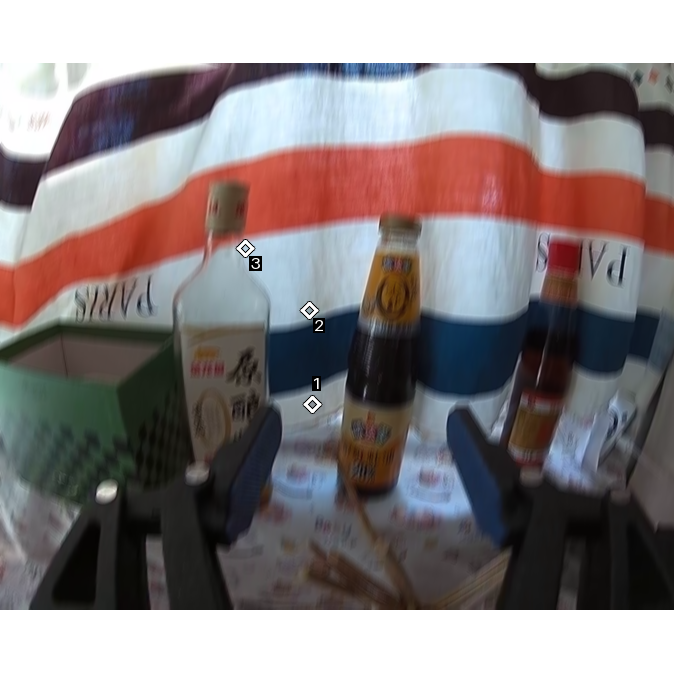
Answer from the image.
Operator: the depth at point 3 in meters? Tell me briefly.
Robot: Maybe 0.247 meters.
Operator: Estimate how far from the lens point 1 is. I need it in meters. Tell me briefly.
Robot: Roughly 0.308 meters.
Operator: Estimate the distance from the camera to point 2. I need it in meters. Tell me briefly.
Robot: Roughly 0.271 meters.
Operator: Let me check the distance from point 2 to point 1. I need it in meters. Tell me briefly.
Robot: Around 0.093 meters, point to point.
